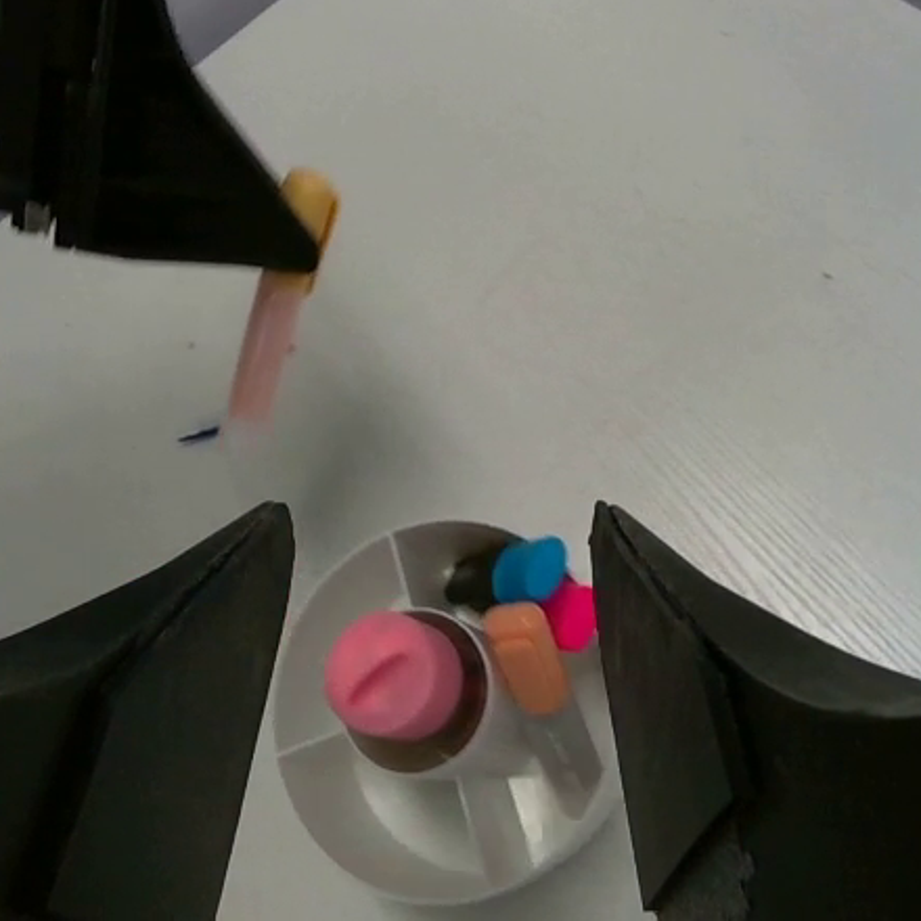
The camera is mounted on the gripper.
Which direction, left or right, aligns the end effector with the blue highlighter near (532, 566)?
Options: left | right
right
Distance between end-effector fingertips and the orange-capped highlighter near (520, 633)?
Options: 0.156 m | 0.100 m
0.156 m
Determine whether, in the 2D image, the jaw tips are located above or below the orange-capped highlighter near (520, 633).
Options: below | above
above
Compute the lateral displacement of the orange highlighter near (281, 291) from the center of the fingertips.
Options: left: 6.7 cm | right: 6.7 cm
left: 6.7 cm
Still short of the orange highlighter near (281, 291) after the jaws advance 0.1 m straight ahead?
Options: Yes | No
Yes
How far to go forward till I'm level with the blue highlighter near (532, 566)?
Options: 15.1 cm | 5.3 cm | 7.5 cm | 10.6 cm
7.5 cm
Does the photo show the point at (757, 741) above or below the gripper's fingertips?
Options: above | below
below
